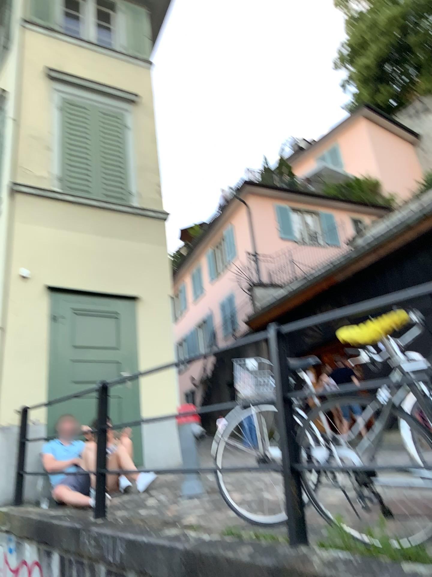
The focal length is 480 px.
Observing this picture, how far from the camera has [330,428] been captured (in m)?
2.53

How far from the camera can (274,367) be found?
2.87 m

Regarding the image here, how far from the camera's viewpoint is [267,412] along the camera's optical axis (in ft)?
9.77

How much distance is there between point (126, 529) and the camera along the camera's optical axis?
9.10 feet

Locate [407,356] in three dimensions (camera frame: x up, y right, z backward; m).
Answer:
(-0.28, 0.73, -1.83)

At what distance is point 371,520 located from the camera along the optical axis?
2664 millimetres

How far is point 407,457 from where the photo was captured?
2623 millimetres

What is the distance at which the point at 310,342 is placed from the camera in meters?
2.21

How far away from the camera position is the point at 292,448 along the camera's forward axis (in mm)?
2793

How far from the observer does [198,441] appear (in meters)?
4.02

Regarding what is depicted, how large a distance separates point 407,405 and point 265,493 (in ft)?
7.07

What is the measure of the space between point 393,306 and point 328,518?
38.9 inches

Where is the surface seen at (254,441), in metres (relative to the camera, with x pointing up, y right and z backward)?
(-0.99, 0.24, -2.97)

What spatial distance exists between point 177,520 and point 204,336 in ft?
5.59

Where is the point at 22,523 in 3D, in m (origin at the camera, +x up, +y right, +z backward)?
(-1.89, -1.51, -3.77)
